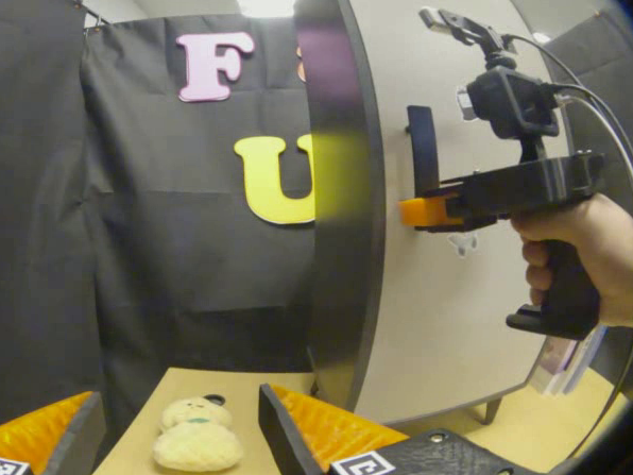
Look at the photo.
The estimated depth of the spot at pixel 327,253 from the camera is 55.4 centimeters.
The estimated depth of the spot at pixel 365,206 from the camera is 37.5 centimeters.
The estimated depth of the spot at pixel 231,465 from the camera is 39.6 centimeters.
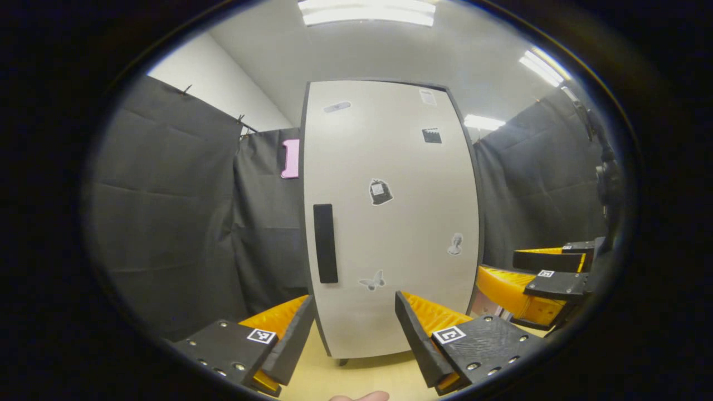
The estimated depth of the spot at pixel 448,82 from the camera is 138.0 centimeters.
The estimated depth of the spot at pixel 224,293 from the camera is 62.9 centimeters.
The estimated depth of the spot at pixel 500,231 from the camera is 87.0 centimeters.
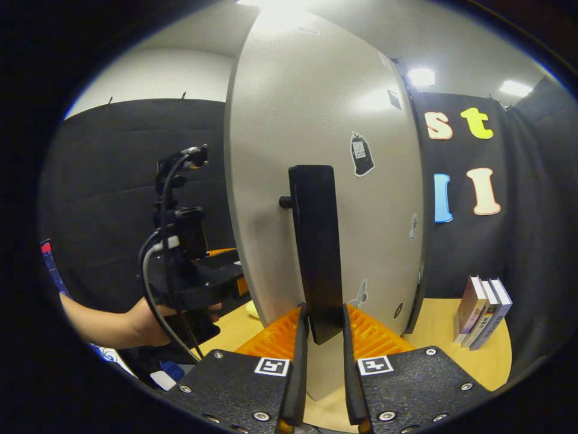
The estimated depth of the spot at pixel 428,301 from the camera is 53.7 centimeters.
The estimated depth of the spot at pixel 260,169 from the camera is 11.8 centimeters.
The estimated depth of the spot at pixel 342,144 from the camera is 16.4 centimeters.
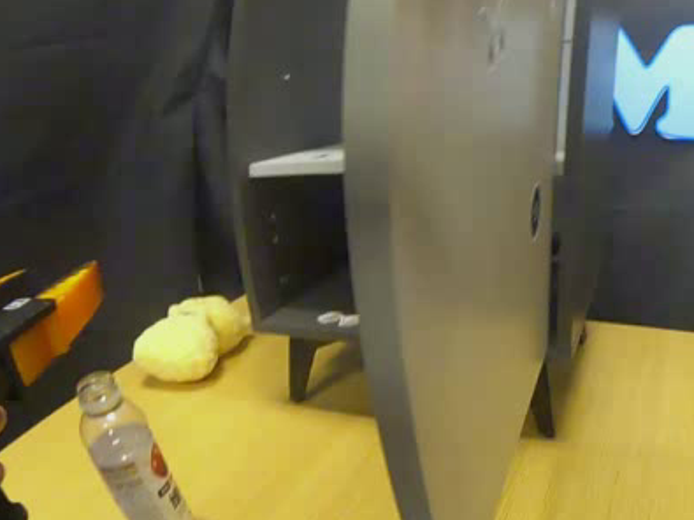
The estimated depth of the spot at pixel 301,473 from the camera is 52.6 centimeters.
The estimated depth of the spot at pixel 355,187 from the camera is 17.6 centimeters.
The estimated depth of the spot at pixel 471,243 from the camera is 25.9 centimeters.
